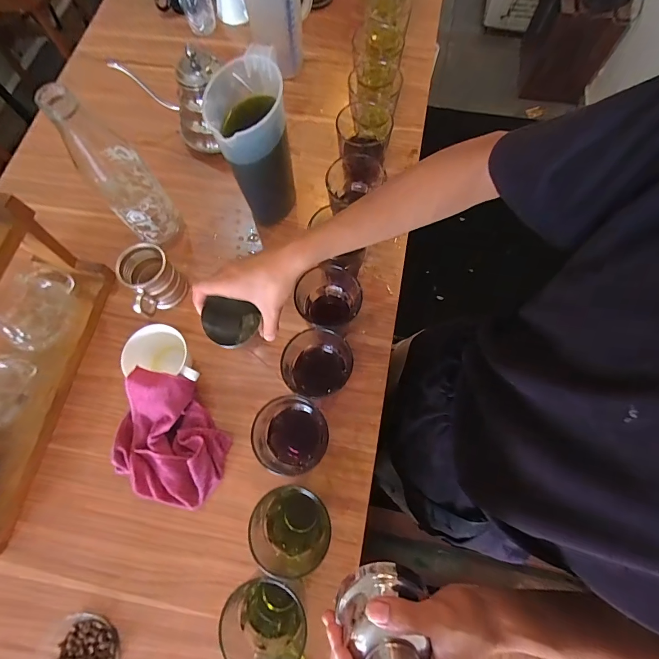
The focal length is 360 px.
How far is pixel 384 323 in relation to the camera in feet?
1.898

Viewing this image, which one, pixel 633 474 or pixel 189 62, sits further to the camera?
pixel 189 62

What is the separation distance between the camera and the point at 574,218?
285 mm

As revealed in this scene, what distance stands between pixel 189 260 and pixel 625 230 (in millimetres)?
604

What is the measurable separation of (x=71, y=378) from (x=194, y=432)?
214 millimetres

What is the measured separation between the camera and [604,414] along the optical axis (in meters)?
0.213

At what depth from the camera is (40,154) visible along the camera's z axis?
709mm

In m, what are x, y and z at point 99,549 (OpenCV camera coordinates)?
(-0.320, 0.306, 0.494)

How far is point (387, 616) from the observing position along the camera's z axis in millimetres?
265

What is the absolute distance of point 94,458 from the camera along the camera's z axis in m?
0.533

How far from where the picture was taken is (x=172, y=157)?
0.706 metres

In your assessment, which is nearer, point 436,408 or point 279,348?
point 436,408

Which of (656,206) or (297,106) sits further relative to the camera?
(297,106)

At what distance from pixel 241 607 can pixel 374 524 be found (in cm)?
57.7

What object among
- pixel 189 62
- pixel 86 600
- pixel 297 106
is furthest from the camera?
pixel 297 106

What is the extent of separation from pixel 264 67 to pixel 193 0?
480 millimetres

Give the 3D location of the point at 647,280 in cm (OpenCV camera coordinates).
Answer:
(18.1, -2.8, 20.3)

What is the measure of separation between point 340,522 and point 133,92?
2.964ft

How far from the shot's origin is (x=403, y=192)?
398 millimetres

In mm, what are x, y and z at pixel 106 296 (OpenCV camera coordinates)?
(-378, -56, 604)

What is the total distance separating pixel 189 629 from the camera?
0.463 meters

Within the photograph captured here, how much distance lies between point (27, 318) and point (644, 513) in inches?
27.53

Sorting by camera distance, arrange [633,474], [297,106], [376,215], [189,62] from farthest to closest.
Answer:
[297,106] → [189,62] → [376,215] → [633,474]
